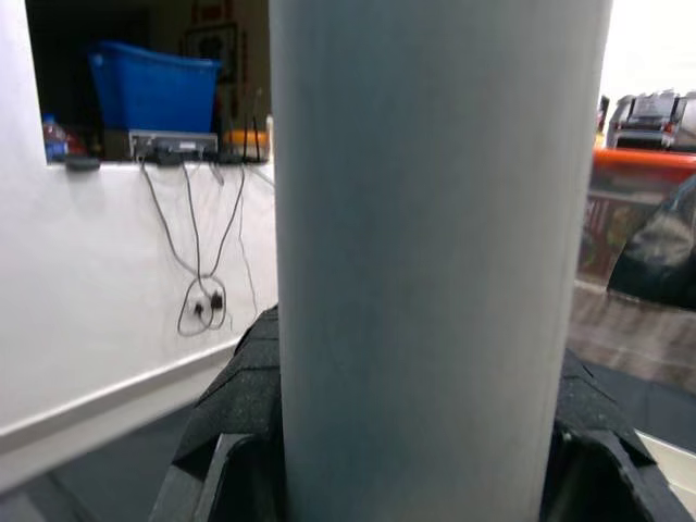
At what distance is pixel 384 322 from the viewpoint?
0.187 ft

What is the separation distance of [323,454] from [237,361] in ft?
0.084

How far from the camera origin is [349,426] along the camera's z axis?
0.191 feet

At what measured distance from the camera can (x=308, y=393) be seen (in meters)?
0.060

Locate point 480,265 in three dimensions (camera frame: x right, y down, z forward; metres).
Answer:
(0.016, 0.001, 0.055)

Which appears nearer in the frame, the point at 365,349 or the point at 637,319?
the point at 365,349

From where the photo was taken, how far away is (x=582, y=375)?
0.079 meters

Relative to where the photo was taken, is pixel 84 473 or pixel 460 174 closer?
pixel 460 174

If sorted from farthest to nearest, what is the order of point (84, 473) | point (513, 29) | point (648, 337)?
point (648, 337) → point (84, 473) → point (513, 29)

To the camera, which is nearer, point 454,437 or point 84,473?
point 454,437

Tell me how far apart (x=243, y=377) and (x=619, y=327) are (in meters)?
0.965

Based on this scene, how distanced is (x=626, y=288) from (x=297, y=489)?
3.110 ft

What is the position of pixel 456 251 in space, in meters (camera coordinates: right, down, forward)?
(0.013, -0.001, 0.055)

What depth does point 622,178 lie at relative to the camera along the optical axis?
0.864 m

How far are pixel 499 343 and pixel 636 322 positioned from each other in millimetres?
952

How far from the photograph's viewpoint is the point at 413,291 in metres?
0.056

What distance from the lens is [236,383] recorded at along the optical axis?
0.071m

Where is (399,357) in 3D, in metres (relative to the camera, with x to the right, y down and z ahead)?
(0.006, 0.013, 0.057)

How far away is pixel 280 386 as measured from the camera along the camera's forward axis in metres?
0.069

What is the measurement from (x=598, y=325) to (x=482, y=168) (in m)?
0.973

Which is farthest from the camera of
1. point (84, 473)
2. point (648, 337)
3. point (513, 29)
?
point (648, 337)

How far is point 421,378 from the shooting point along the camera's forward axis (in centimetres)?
5.7

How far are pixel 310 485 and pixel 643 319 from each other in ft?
3.144
